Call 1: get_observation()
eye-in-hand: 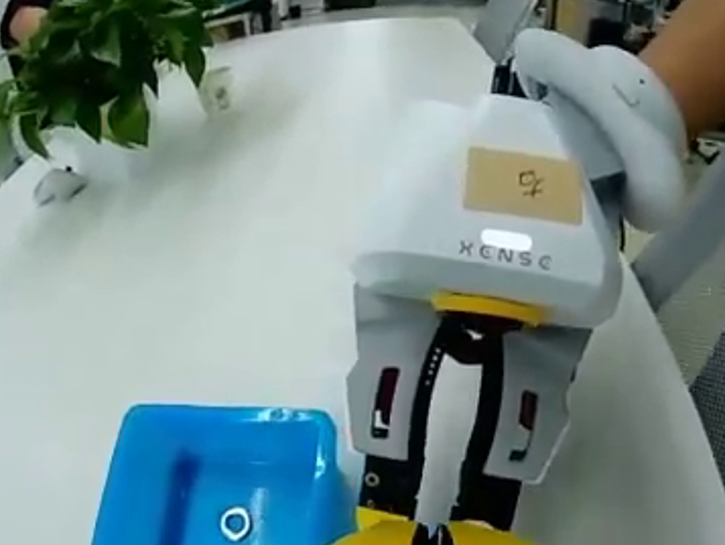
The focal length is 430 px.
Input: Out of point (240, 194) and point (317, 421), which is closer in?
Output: Point (317, 421) is nearer.
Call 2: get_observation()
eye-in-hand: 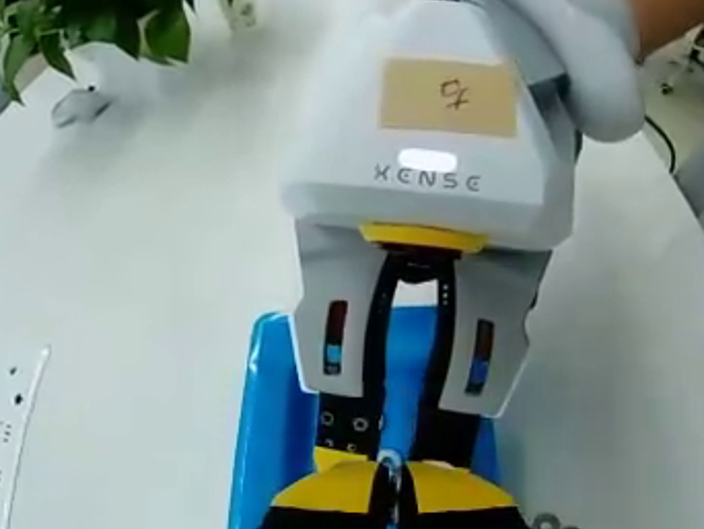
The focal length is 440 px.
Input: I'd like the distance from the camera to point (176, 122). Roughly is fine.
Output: The depth is 491 mm.
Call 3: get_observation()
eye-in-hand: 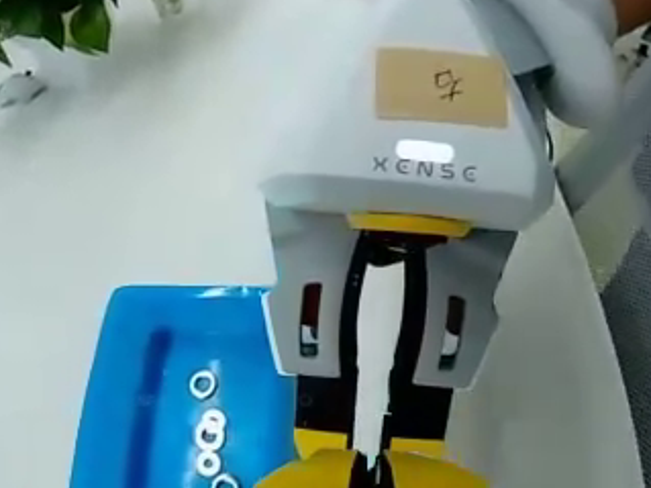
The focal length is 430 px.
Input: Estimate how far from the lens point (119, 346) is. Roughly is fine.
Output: It's 252 mm away.
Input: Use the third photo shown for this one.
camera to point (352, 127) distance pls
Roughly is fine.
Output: Around 73 mm.
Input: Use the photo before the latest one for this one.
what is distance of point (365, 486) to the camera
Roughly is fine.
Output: Roughly 97 mm from the viewpoint.
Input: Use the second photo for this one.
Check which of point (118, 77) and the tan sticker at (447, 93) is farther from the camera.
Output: It's point (118, 77).
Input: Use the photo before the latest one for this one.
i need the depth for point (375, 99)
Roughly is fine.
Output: Its depth is about 76 mm.
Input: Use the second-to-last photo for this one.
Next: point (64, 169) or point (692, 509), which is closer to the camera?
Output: Point (692, 509) sits closer.
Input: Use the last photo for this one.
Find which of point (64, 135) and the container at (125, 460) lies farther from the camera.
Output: Point (64, 135), it's more distant.
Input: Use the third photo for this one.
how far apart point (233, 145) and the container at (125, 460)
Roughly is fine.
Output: Estimated: 305 mm.
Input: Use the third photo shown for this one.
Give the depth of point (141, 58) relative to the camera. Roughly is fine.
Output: 585 mm.
